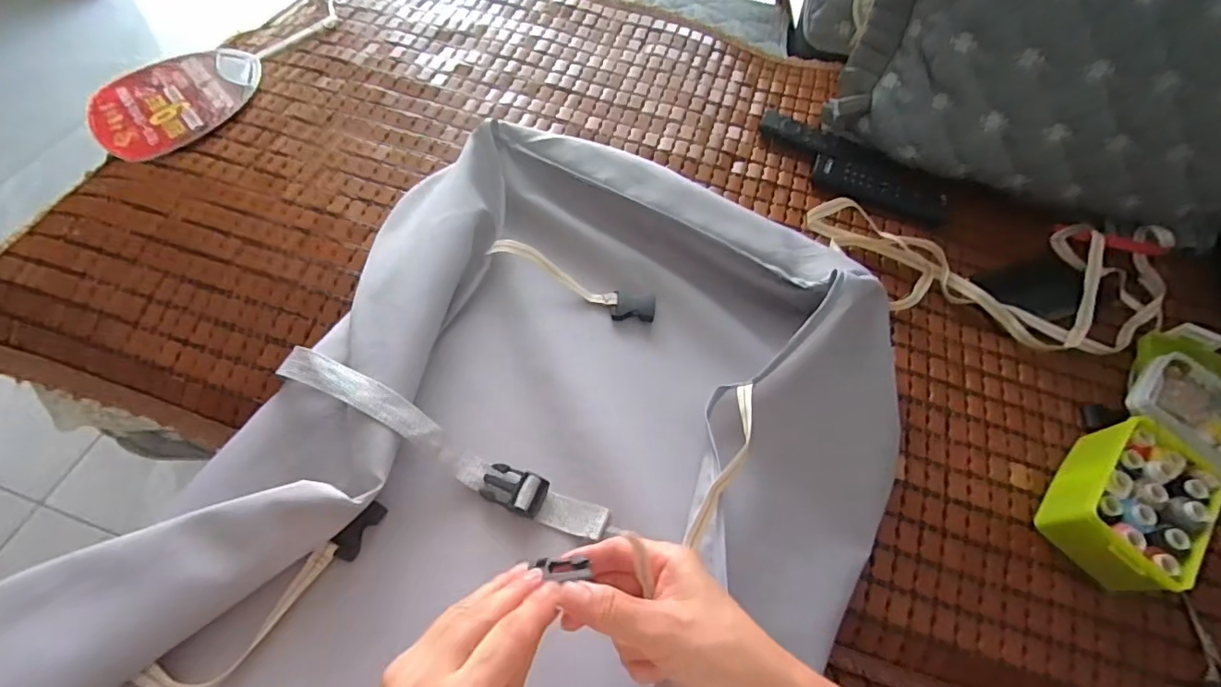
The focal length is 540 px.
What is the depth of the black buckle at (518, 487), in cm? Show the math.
Edge pixels: (483, 475), (545, 500)
Physical size ≈ 5.0 cm
Size in pixels = √((545 − 483)² + (500 − 475)²) = 67 px
Depth = focal length × physical size ÷ size in pixels = 540 × 5.0 ÷ 67 = 40.3 cm
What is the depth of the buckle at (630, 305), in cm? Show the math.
Edge pixels: (611, 307), (655, 311)
Physical size ≈ 4.2 cm
Size in pixels = √((655 − 611)² + (311 − 307)²) = 44 px
Depth = focal length × physical size ÷ size in pixels = 540 × 4.2 ÷ 44 = 51.5 cm
